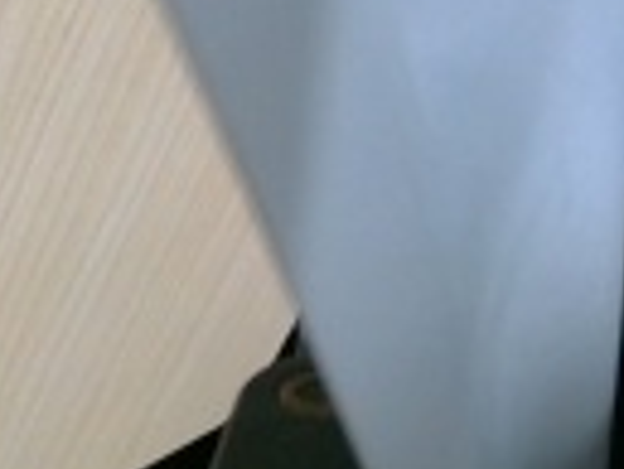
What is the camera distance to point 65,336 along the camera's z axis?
15.65 inches

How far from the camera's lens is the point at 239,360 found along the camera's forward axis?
0.574m

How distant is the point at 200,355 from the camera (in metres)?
0.521

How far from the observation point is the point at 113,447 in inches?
19.59

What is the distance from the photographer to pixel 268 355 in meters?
0.606

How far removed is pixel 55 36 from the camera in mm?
291

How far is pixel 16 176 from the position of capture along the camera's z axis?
0.315m

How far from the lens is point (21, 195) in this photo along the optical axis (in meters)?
0.322

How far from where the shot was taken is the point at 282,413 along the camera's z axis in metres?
0.074
